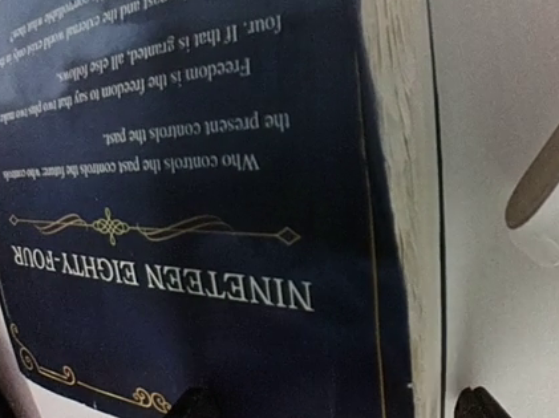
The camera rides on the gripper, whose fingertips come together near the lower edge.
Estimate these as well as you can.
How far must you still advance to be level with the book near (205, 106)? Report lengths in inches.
0.6 in along the approach axis.
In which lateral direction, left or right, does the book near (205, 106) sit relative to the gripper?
Left.
